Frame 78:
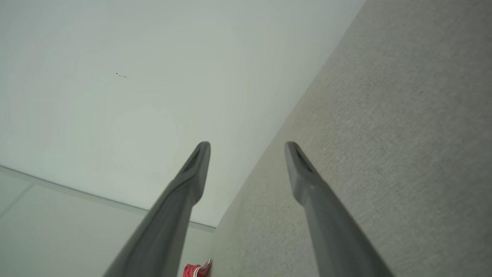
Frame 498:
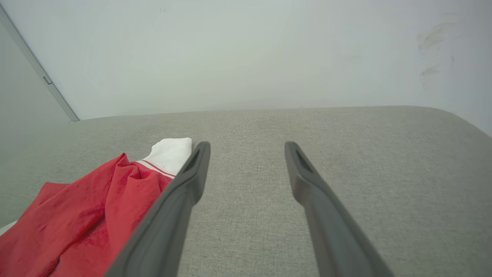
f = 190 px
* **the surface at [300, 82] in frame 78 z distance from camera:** 60 centimeters
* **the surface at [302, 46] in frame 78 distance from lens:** 54 centimeters
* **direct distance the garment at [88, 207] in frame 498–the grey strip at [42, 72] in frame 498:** 92 centimeters
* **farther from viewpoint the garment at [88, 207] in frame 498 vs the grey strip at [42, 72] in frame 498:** the grey strip
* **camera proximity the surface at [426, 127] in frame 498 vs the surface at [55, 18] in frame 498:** the surface at [426, 127] in frame 498
